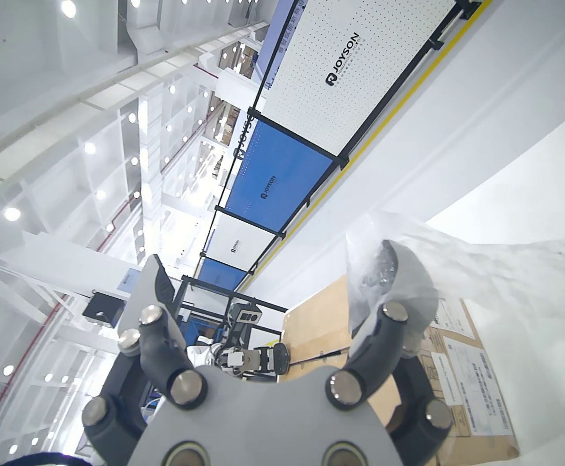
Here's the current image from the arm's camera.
Input: Estimate depth: the spot at 359,18.
1) 2.4 feet
2) 1.6 feet
3) 4.9 feet
4) 3.4 feet
Output: 3
Input: Has the box at 318,326 got more than 2.6 feet of space between it and the camera?
1) No
2) Yes
Output: 1
Input: Checking: how far is the spot at 301,89 from my camera right now?
1) 6.3 feet
2) 3.0 feet
Output: 1
